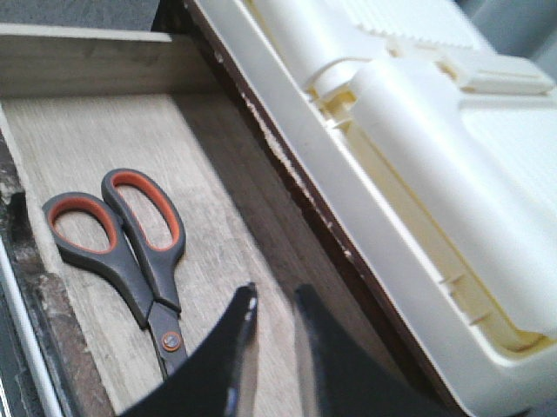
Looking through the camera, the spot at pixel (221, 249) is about 28.8 centimetres away.
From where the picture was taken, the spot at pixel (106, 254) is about 24.3 centimetres away.
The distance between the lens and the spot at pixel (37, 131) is 27.9 centimetres.
